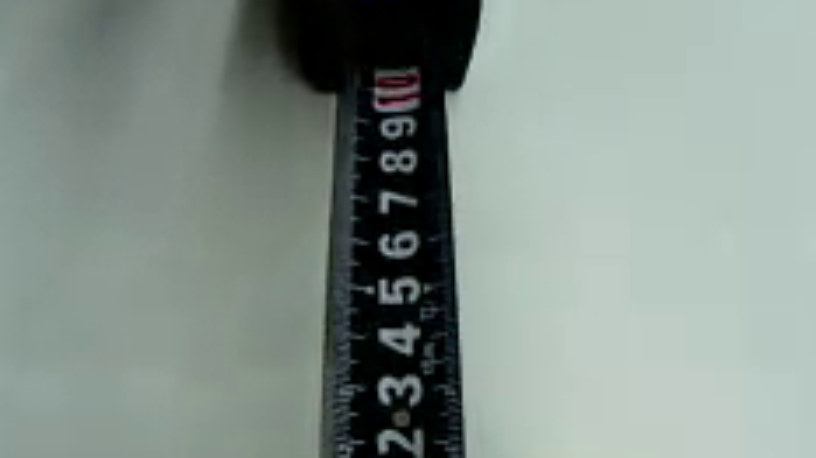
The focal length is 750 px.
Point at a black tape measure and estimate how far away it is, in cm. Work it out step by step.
Pixel: (393, 302)
Edge pixels: (330, 314), (457, 314)
Apparent size = 457 - 330 = 127 px
Real size ~ 2.3 cm
Depth = focal length * real size / apparent size = 750 * 2.3 / 127 = 13.6 cm
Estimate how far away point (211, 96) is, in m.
0.185
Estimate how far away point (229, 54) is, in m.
0.192
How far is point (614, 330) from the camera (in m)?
0.142
